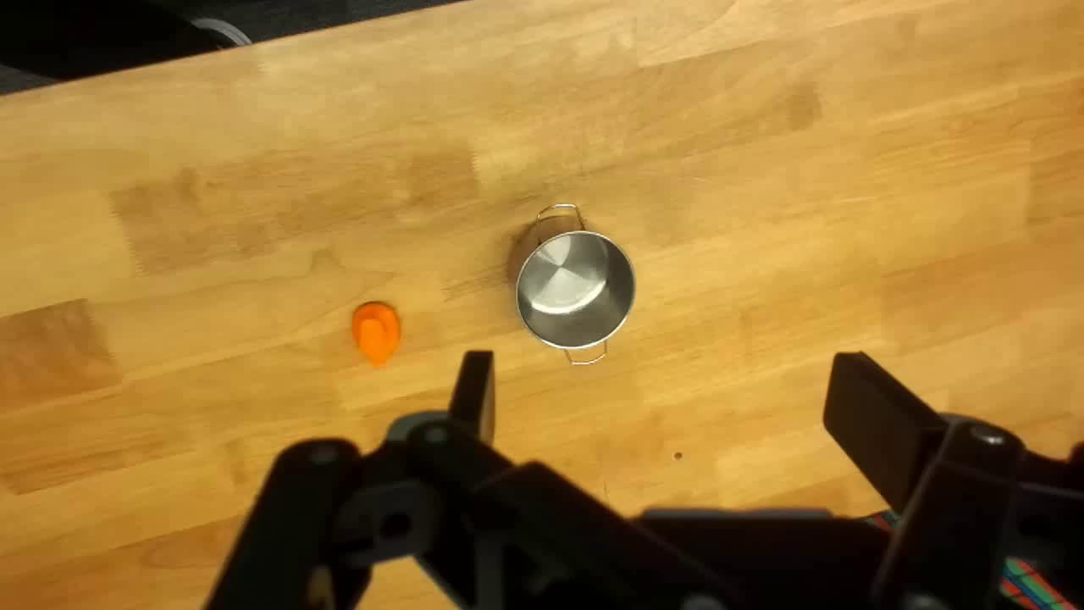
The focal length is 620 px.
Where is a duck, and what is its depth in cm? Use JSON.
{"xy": [375, 332], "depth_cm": 49.4}
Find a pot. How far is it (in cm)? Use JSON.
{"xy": [576, 293], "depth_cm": 54.1}
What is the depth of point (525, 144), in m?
0.493
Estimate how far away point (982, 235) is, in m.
0.590
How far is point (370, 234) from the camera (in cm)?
50.0
